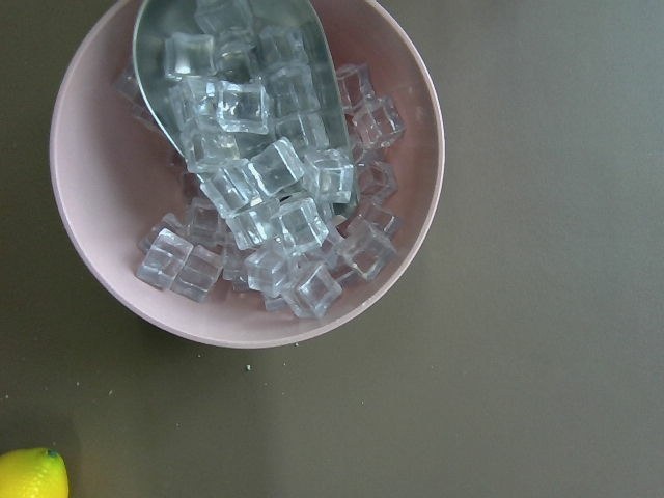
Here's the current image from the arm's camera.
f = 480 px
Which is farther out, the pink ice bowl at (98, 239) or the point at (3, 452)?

the point at (3, 452)

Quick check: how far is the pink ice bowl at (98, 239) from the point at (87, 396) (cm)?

approx. 14.7 cm

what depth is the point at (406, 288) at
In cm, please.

approx. 34.1 cm

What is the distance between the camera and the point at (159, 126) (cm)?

approx. 25.1 cm

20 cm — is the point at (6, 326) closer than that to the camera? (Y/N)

N

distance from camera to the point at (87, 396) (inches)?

approx. 13.4 in

